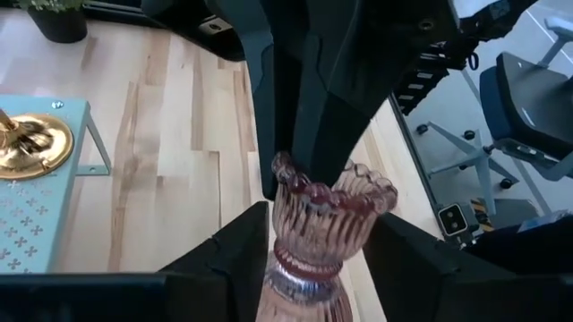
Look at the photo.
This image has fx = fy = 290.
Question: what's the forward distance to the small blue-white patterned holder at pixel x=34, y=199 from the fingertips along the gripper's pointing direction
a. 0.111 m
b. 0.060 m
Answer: a. 0.111 m

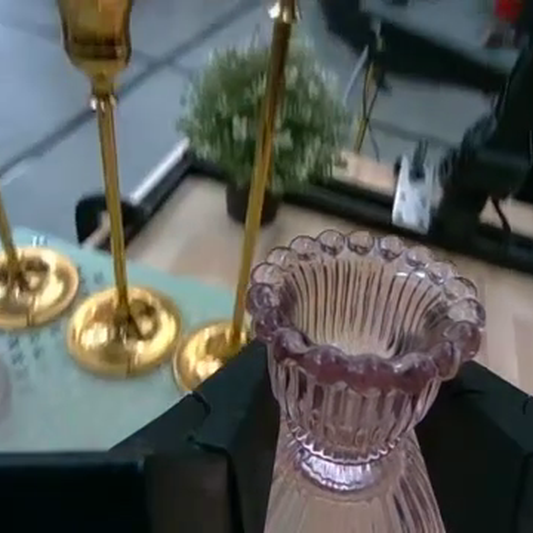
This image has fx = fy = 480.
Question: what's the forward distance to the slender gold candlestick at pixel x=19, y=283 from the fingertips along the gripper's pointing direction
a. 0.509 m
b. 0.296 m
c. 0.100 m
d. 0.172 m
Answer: d. 0.172 m

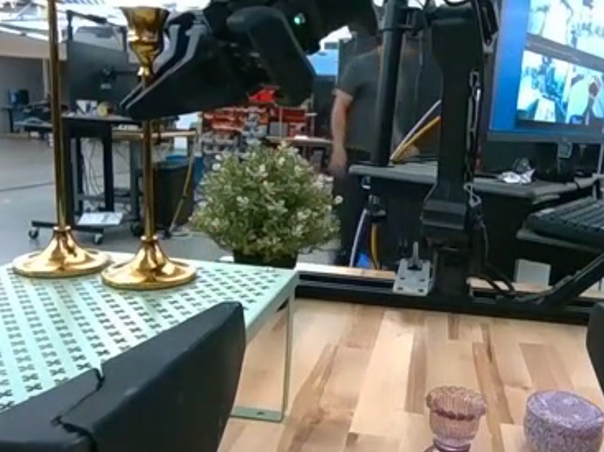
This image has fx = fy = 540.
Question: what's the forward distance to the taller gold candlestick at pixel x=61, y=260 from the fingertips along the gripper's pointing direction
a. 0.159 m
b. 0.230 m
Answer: b. 0.230 m

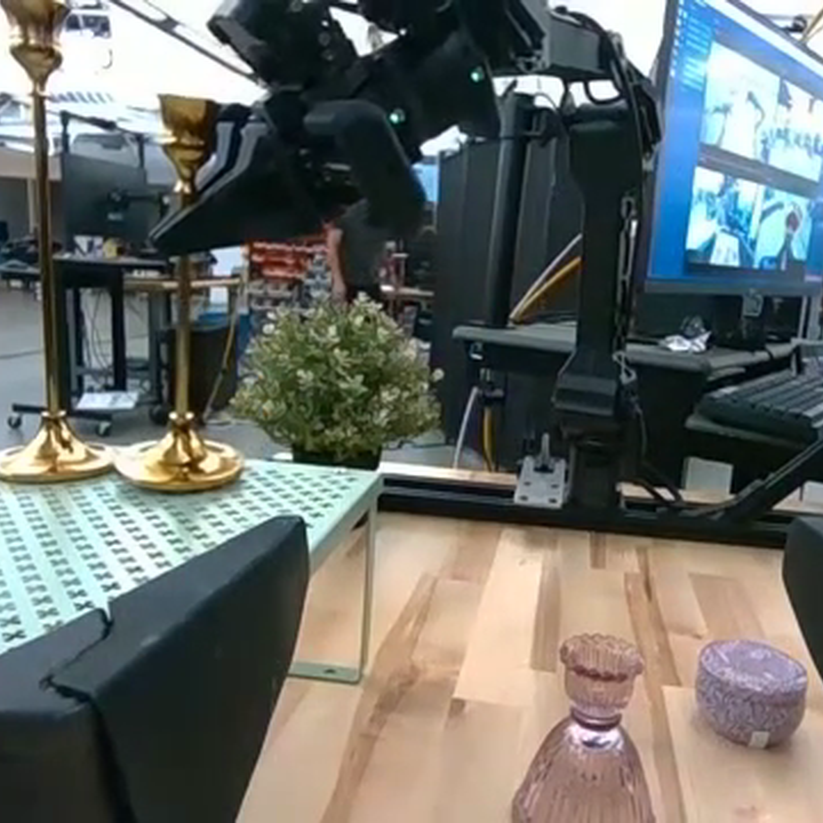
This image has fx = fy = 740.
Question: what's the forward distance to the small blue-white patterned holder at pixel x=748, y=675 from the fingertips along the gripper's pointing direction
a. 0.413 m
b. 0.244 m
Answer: b. 0.244 m

